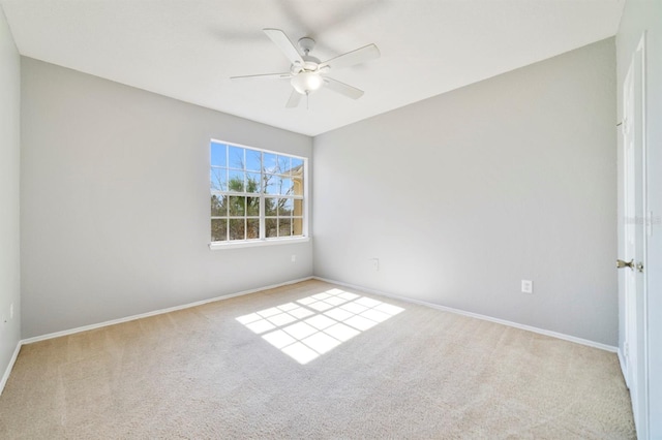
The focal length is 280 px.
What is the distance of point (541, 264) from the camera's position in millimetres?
2619

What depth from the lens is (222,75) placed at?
2801 millimetres

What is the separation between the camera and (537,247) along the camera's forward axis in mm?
2643

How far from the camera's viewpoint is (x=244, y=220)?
4.14 metres

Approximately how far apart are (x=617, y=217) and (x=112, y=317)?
4.74 m

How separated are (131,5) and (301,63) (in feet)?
3.83

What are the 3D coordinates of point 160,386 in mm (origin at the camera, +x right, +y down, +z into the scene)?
(-1127, 1106, 1858)

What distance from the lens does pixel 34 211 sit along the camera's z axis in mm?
2525

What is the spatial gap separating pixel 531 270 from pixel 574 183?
0.86 metres

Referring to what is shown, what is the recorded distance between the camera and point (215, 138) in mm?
3729

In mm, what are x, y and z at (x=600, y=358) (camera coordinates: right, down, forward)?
(2072, 1070, 2158)

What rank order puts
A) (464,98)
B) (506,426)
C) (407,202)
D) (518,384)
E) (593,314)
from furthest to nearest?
(407,202), (464,98), (593,314), (518,384), (506,426)

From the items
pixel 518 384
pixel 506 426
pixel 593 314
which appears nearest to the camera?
pixel 506 426

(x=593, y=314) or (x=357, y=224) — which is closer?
(x=593, y=314)

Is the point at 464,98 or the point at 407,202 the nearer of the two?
the point at 464,98

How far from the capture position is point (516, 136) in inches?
108

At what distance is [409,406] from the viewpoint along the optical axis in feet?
5.46

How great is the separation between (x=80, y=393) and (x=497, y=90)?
4213 mm

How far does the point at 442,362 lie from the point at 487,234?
4.78 ft

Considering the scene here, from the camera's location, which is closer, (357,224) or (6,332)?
(6,332)

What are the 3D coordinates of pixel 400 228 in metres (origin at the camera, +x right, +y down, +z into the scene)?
(0.92, 0.12, 3.70)

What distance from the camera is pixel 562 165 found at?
2.49 metres

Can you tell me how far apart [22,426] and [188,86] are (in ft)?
9.73
